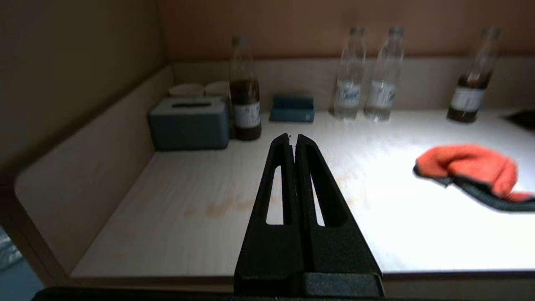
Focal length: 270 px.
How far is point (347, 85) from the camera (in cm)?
69.6
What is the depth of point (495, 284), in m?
0.358
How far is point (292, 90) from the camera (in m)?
0.755
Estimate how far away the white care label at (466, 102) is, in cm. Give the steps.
Actual size ≈ 5.8 cm
Edge pixels: (465, 111), (469, 88)
Apparent size = √((469 - 465)² + (111 - 88)²) = 23 px
Distance from the camera = focal length × actual size / apparent size = 270 × 5.8 / 23 = 68.1 cm
